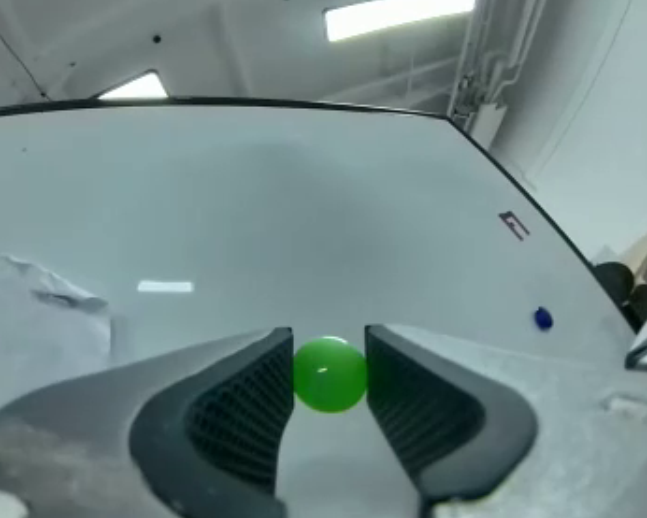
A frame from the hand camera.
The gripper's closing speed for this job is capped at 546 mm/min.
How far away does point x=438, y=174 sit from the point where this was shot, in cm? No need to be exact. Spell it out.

Forty-three centimetres

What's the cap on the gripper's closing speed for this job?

546 mm/min

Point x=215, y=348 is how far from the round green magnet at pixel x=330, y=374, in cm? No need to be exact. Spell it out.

Five centimetres

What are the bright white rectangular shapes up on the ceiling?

They are ceiling lights.

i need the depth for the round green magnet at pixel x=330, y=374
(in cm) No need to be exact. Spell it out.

Twelve centimetres

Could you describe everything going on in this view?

Two dark gripper fingers hold a round green object in front of a glossy white board with a dark edge. A small blue object and a dark reddish bracket-like mark are on the right side of the board, and a crumpled pale sheet is at the left. Bright ceiling lights and some pipes are visible above.

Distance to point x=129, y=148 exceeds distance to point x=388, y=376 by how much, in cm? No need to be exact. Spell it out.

Sixteen centimetres

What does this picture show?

It shows a gripper holding a round green object in front of a large whiteboard-like surface in a room with bright ceiling lights.

